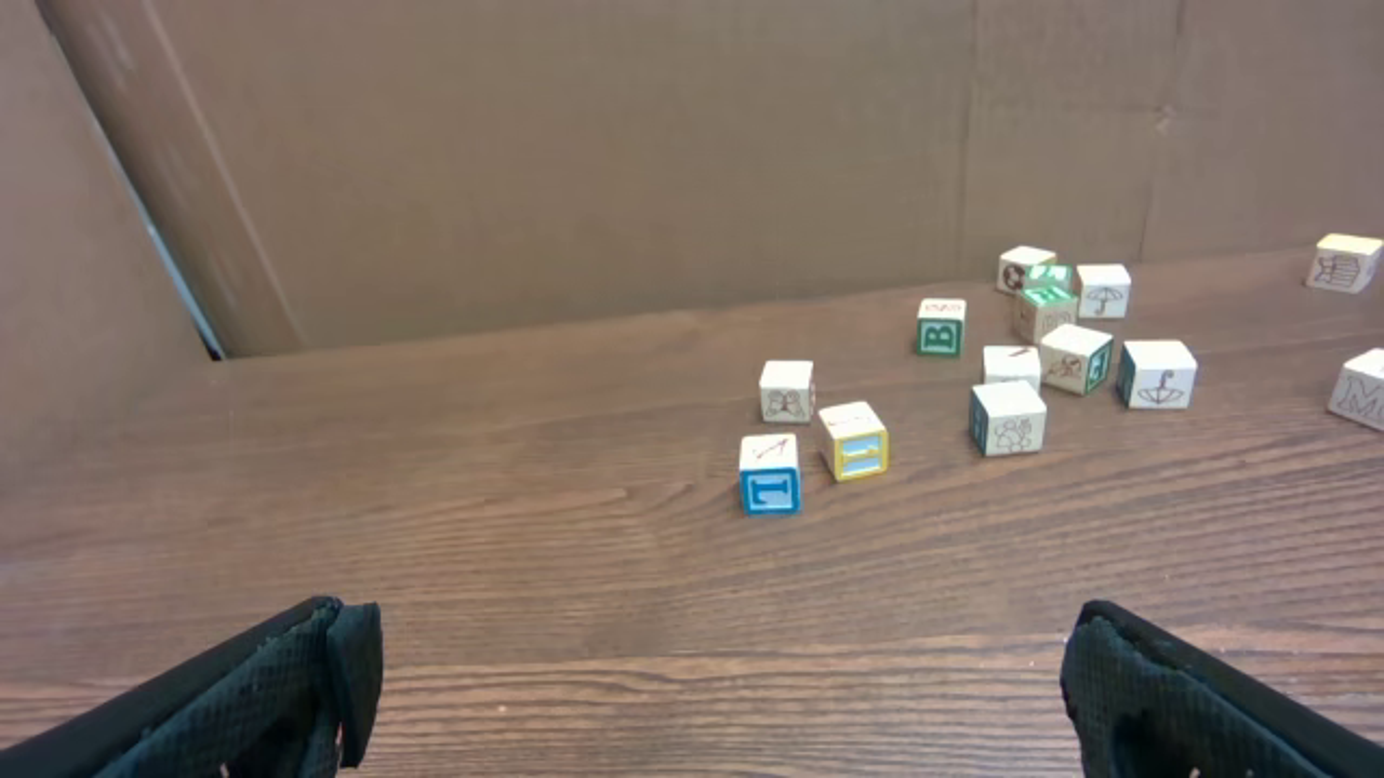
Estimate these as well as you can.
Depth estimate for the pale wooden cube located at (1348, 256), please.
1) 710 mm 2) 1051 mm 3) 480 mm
3) 480 mm
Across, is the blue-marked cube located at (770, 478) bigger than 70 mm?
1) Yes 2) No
2) No
